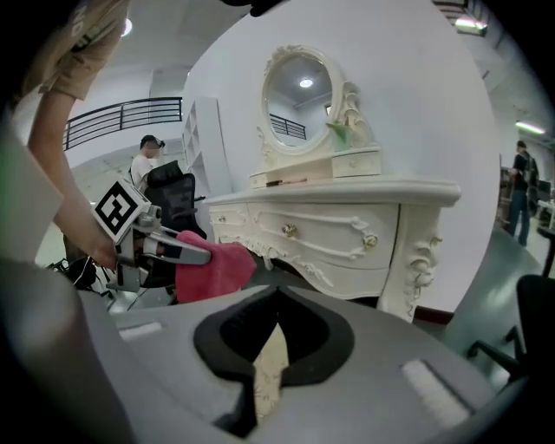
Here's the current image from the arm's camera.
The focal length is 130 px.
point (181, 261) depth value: 17 centimeters
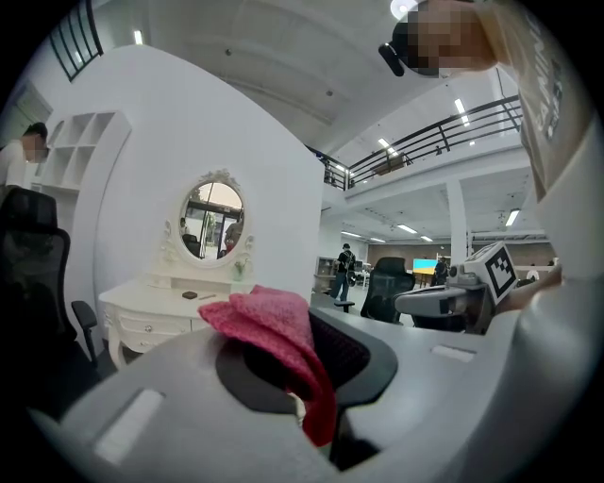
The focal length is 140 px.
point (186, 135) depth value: 81 centimeters
